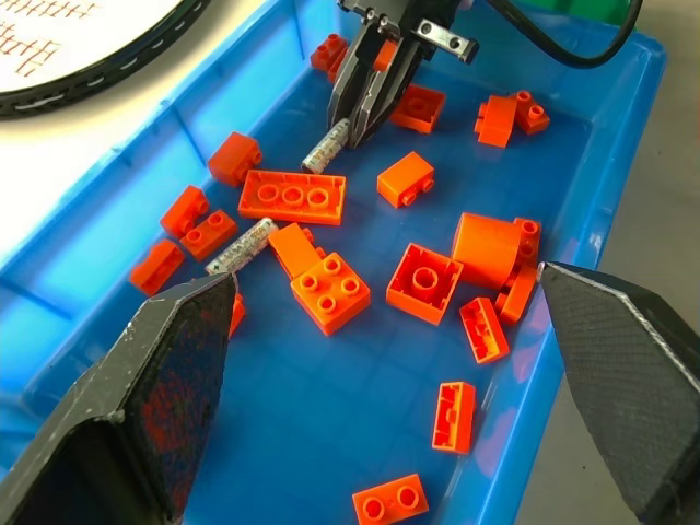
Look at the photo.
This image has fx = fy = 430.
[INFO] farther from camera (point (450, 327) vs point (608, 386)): point (450, 327)
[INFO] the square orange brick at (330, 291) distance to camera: 22 centimetres
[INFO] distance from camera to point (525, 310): 21 centimetres
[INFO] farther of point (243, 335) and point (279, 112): point (279, 112)
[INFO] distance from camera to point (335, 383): 21 centimetres
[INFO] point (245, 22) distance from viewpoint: 25 centimetres
